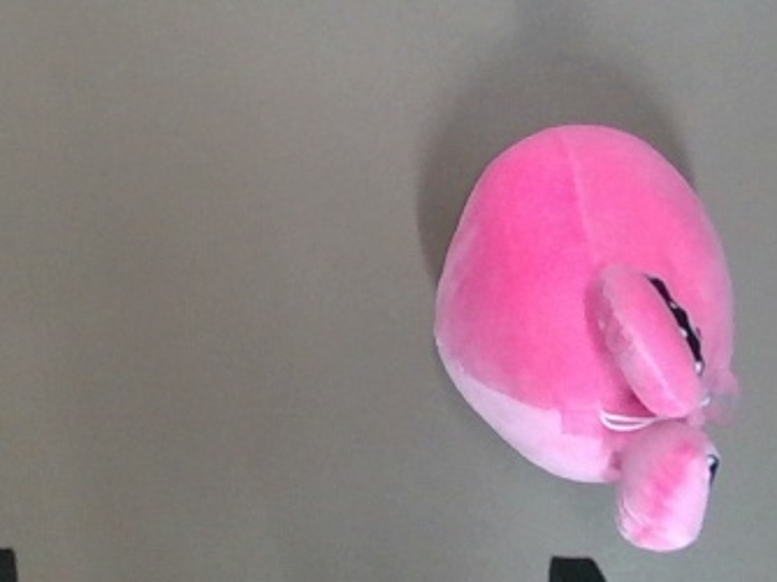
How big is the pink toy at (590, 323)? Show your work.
Real size ≈ 16.9 cm
Opposite edges: (553, 472), (637, 139)
Size in the image = √((637 - 553)² + (472 - 139)²) = 343 px
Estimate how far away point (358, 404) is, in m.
0.575
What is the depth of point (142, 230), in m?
0.561
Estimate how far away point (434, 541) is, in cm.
59.6
